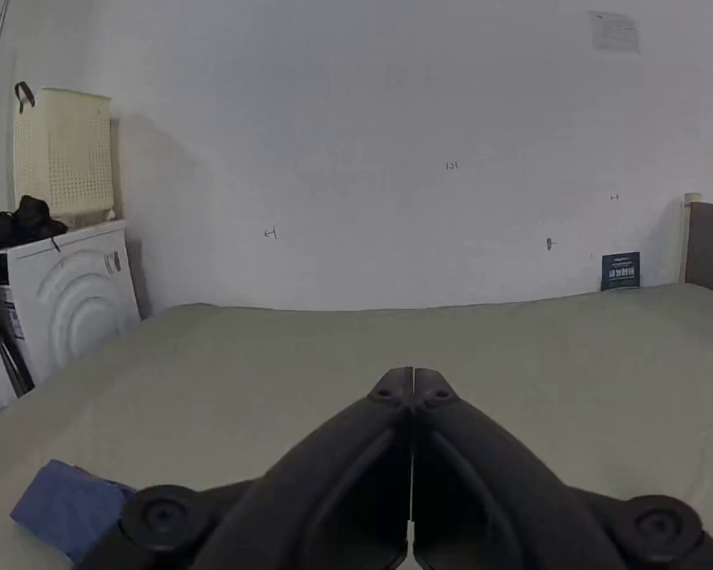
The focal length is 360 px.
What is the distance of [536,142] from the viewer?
100.7 cm

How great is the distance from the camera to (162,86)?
1149 millimetres

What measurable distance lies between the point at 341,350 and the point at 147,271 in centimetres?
98.2

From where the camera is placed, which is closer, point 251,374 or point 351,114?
point 251,374

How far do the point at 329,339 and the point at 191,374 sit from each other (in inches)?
15.01

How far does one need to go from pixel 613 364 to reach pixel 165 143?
1.60 m

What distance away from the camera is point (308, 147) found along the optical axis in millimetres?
1132

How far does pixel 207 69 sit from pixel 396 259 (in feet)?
3.25

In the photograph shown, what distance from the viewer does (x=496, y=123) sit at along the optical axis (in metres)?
1.01

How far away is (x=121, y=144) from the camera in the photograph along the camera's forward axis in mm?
1242

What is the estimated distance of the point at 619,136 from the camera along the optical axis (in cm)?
94.3

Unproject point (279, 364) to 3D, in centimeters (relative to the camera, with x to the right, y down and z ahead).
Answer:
(-19.0, 19.7, 87.1)

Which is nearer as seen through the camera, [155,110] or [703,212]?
[703,212]

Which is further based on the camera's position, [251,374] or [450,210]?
[450,210]

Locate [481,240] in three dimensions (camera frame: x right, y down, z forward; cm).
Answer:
(41.1, -14.4, 113.0)

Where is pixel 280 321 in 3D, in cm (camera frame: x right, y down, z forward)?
(-24.4, 12.1, 114.7)

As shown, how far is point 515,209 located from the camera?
1082 millimetres

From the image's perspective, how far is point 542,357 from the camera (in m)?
0.75

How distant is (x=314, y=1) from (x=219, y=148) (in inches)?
24.70

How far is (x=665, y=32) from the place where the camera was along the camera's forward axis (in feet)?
2.50

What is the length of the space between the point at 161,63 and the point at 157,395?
121.4cm
